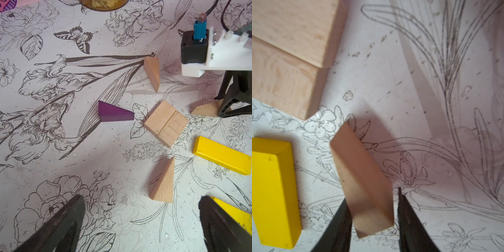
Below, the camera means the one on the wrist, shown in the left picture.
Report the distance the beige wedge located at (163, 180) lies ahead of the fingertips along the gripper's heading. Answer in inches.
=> 3.2
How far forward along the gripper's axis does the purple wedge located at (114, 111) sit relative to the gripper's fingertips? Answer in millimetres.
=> 153
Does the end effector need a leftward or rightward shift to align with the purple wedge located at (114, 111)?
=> left
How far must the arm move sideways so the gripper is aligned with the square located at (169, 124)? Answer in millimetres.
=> right by 45
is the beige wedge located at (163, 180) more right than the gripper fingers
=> yes
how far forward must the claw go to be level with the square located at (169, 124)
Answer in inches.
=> 6.2
